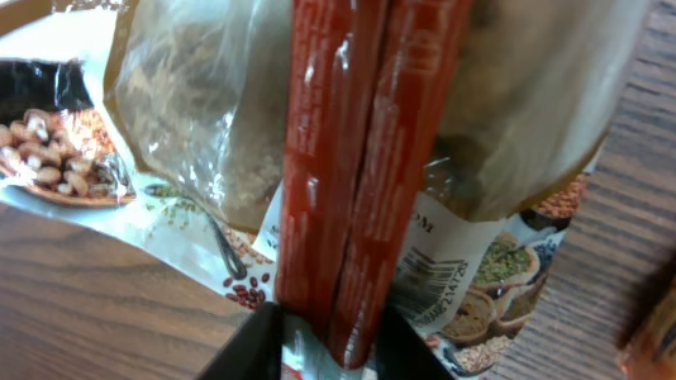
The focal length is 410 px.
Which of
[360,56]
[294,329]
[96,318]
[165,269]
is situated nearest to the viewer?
[360,56]

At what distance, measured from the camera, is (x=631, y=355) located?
0.094 meters

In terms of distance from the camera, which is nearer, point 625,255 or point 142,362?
point 625,255

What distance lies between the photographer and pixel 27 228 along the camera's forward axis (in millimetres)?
163

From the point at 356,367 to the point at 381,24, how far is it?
0.216 ft

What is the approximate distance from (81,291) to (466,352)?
150 millimetres

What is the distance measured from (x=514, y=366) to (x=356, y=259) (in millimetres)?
69

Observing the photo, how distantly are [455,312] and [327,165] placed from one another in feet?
0.148

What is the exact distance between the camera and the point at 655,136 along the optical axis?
85mm

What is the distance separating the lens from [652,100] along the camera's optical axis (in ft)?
0.272

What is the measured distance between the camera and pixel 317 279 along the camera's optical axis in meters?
0.079

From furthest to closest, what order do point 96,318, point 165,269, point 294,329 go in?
point 96,318, point 165,269, point 294,329

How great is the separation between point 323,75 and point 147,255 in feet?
0.365

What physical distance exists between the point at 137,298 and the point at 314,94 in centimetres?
12.8

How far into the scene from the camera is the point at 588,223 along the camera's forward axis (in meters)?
0.095

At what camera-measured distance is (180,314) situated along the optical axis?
151mm

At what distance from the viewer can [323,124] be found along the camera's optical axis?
0.223 ft

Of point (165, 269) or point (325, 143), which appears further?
point (165, 269)

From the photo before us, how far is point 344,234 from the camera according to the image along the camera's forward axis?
74 millimetres

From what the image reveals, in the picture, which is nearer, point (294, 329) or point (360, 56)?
point (360, 56)

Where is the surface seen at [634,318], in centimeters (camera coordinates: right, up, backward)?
(7.1, -3.1, -9.9)

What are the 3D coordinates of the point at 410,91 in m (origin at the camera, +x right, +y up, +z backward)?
(0.011, 0.015, -0.063)

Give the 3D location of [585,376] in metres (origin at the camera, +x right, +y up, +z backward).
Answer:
(0.064, -0.048, -0.108)
